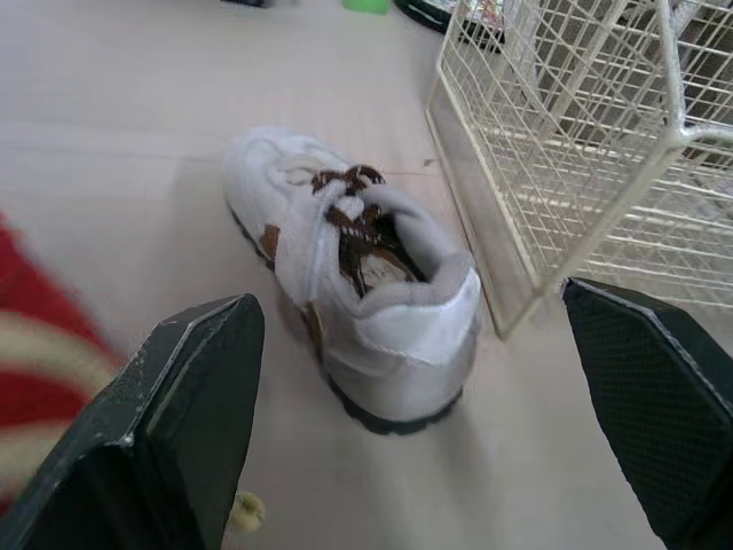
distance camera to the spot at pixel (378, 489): 6 inches
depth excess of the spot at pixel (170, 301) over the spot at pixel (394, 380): 1 inch
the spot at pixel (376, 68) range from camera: 14 inches
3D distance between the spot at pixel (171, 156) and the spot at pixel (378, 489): 7 inches
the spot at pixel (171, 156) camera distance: 9 inches
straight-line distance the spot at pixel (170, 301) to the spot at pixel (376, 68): 11 inches
